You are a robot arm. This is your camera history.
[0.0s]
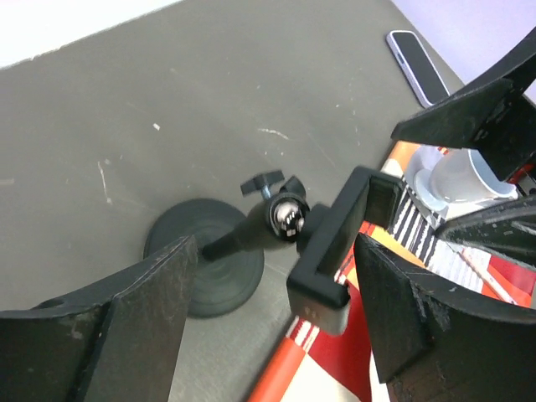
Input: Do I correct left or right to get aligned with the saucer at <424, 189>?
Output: right
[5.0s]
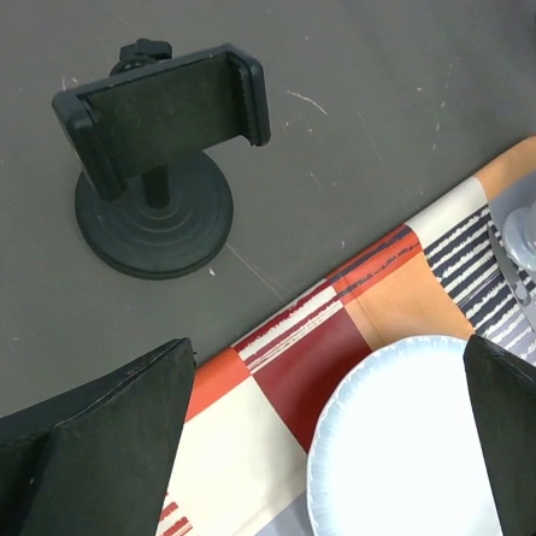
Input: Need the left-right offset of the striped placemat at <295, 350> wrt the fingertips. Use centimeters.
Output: left by 2.4
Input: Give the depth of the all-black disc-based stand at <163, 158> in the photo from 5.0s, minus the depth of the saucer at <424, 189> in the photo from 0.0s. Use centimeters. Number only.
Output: -27.7
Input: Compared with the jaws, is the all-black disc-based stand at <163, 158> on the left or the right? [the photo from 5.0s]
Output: left
